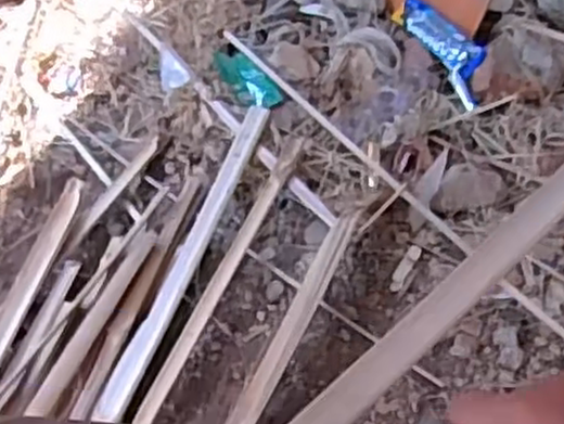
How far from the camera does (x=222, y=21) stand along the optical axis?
1.19 metres

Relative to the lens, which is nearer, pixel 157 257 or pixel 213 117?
pixel 157 257

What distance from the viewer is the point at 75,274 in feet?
3.26

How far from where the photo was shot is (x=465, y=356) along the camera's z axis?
88.8 centimetres

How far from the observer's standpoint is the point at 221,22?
118.4cm

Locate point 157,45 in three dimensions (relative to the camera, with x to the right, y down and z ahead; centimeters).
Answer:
(-16.6, -22.7, 118.3)

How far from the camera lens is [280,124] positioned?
3.558ft

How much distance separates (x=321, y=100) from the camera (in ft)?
3.59

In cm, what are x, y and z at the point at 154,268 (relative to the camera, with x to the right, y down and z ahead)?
(-14.8, 6.9, 98.4)

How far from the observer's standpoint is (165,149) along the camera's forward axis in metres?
1.11

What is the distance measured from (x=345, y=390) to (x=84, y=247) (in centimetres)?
71.5

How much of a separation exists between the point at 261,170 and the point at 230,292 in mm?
172

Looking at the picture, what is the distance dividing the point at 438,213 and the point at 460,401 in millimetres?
626

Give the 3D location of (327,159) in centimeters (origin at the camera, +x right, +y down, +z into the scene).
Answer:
(6.0, -6.5, 105.4)

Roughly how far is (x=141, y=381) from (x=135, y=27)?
1.785ft

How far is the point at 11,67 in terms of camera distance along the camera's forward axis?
120.4 centimetres

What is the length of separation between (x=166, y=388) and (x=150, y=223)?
0.23m

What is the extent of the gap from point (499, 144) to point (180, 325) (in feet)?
1.51

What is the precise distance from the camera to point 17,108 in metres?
1.18
